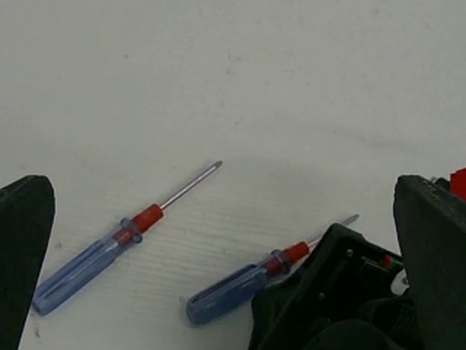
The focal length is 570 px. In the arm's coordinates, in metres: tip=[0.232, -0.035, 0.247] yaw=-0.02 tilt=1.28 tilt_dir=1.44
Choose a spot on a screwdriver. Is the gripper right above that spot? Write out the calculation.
Screwdriver: pixel (86, 266)
Where the gripper would land: (104, 286)
Gap right in the picture ≈ -0.014 m
Gap up in the picture ≈ 0.012 m
Picture right, in the arm's axes = (cos(yaw), sin(yaw)) = (cos(-0.02), sin(-0.02)) = (1.000, -0.020)
Picture up, in the arm's axes = (-sin(yaw), cos(yaw)) = (0.020, 1.000)
Move = gap right × picture right + gap up × picture up = -0.014 × (1.000, -0.020) + 0.012 × (0.020, 1.000) = (-0.014, 0.012) m
Target = tip + move = (0.232, -0.035) + (-0.014, 0.012) = (0.218, -0.023) m
Distance to move = √((-0.014)² + 0.012²) = 0.018 m
Lined up (within 0.02 m)? 0.018 < 0.02, so yes
